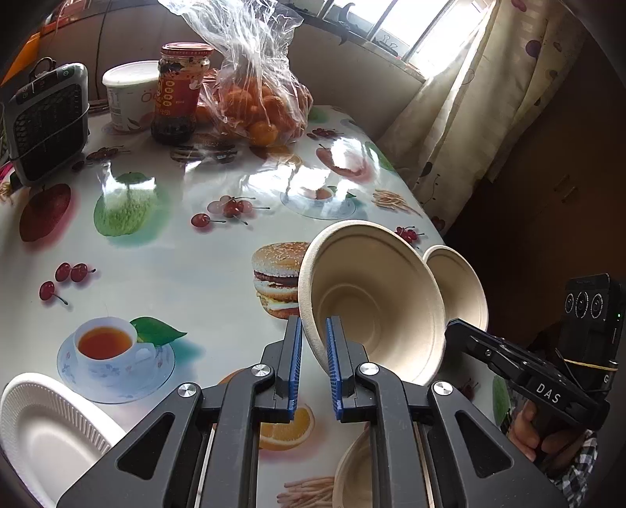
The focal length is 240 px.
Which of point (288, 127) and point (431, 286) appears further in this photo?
point (288, 127)

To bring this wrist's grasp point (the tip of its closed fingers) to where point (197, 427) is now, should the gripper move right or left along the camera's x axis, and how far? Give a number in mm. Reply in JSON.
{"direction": "left", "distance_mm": 38}

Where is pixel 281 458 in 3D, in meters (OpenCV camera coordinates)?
(-0.022, 0.149, 0.137)

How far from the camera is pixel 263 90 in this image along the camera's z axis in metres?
0.274

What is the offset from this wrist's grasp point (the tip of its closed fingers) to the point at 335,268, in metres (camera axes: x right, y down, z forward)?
(0.018, -0.030, 0.050)

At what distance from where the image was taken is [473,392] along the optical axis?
9.42 inches

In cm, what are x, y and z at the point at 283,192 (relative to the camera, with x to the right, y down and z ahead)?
(-3.4, -8.6, 28.7)

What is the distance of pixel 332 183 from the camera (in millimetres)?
341

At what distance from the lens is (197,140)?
277mm

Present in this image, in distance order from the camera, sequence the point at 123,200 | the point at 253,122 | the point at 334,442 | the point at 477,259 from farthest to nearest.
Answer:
the point at 477,259 > the point at 253,122 > the point at 123,200 > the point at 334,442

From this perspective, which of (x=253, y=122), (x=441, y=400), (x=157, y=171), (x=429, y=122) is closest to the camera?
(x=441, y=400)

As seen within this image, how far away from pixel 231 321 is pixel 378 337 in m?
0.123

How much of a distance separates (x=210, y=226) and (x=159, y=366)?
13.7 centimetres

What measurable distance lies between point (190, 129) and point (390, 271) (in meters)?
0.303

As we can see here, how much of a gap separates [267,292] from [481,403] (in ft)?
1.081

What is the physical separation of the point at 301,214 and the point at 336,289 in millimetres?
122

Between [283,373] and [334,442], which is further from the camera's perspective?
[334,442]

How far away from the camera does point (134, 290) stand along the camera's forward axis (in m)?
0.156

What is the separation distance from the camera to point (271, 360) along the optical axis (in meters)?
0.087

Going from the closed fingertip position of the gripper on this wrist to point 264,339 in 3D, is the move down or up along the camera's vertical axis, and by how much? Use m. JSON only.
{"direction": "down", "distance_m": 0.028}

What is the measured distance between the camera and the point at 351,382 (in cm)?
7.5

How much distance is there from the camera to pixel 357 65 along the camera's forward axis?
1.486 ft

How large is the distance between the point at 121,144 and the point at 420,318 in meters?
0.402

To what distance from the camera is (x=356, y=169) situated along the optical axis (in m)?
0.385

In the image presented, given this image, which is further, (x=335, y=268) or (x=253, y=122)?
(x=253, y=122)

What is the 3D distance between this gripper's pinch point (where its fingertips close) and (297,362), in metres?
0.042

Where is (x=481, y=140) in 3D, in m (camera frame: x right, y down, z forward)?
(0.394, -0.281, 0.400)
